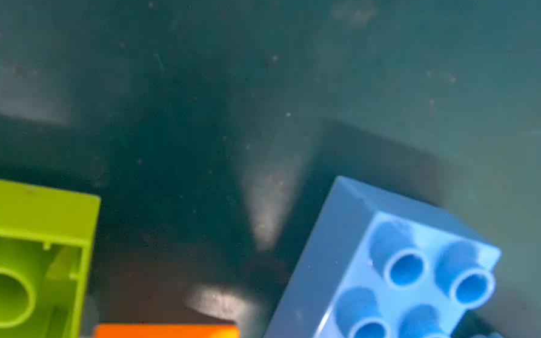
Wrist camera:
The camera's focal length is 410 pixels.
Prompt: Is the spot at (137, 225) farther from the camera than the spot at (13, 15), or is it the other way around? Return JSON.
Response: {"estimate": "spot at (137, 225)"}

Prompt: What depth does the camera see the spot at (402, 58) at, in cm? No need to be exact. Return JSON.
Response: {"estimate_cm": 10}

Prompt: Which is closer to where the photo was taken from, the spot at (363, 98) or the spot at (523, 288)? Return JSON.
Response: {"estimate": "spot at (363, 98)"}

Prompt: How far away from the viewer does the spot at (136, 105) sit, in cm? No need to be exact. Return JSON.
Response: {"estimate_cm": 9}

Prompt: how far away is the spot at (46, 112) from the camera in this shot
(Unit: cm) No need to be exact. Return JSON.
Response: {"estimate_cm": 8}

